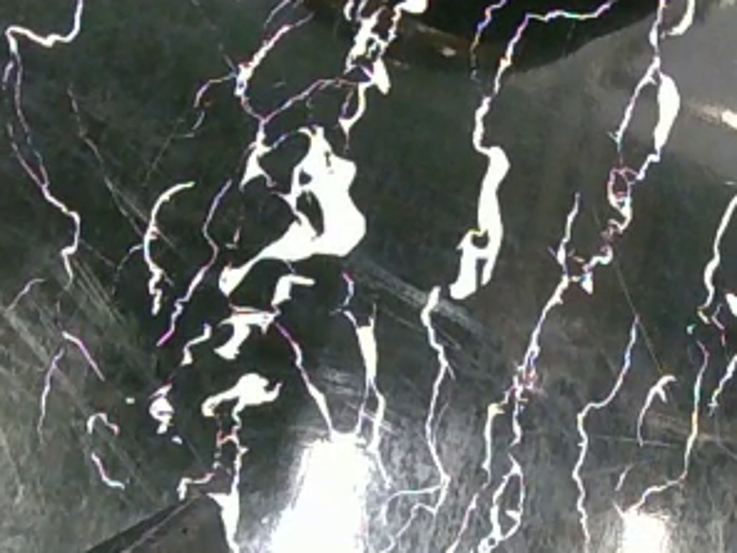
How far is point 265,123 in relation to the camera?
0.313 metres

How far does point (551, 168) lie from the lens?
33.5cm

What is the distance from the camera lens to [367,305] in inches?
12.42

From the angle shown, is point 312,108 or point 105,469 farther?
point 312,108

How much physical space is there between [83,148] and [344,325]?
0.090m

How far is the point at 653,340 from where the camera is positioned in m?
0.340

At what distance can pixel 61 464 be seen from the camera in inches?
11.42

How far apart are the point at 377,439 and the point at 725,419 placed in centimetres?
13.4

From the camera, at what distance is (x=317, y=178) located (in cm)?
31.5

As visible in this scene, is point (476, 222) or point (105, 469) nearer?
point (105, 469)

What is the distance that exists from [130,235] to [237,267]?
3.1cm

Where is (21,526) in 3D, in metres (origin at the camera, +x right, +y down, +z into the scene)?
(-0.098, 0.072, 0.286)

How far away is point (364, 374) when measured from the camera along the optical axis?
313 millimetres

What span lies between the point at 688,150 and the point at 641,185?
0.024 m

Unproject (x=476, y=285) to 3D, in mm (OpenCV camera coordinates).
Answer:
(37, 3, 325)

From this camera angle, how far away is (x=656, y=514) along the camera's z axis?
33.5 cm

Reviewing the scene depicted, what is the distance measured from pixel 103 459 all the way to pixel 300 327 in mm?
69

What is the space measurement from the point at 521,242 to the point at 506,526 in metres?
0.097

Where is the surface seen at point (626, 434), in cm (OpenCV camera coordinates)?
(9.2, 5.6, 33.5)

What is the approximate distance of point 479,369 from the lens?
0.323 m
